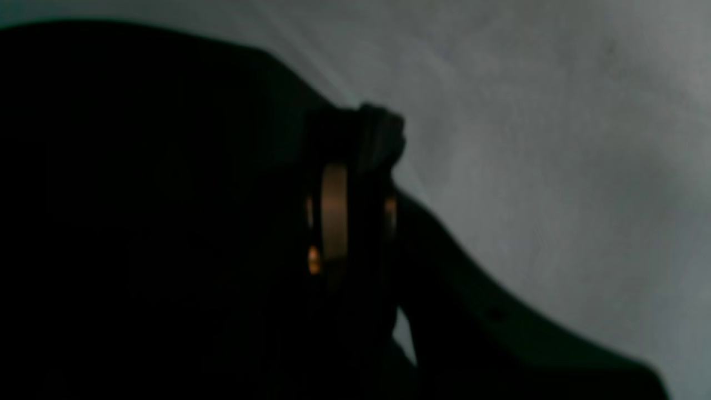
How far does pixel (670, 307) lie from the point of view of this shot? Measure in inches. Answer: 5.6 in
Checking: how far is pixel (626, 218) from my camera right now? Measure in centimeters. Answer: 13.9 cm
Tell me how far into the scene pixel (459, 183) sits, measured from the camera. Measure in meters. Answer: 0.139 m
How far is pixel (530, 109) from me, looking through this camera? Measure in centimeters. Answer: 13.3 cm
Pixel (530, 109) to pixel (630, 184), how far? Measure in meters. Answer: 0.058 m
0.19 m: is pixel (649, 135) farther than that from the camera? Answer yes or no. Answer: no
